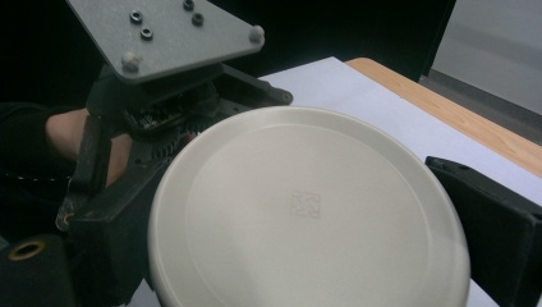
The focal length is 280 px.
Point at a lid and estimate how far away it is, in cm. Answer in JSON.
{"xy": [307, 211], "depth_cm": 7.3}
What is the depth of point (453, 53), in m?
1.774
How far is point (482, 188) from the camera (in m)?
0.071
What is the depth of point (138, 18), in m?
0.101
